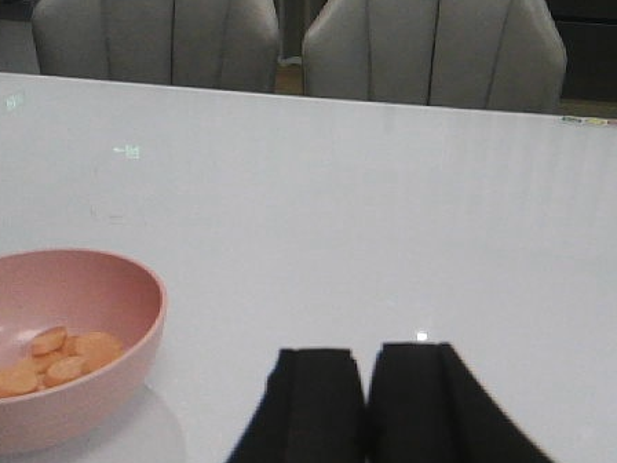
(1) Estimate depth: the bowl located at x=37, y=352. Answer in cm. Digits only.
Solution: 38.9
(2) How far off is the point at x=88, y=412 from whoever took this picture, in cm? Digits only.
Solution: 32.4
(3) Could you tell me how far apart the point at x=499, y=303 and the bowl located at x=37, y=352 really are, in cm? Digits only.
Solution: 29.5
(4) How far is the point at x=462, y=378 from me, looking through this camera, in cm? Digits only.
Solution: 9.9
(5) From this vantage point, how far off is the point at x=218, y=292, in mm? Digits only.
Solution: 477
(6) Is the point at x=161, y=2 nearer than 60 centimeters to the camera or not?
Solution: No
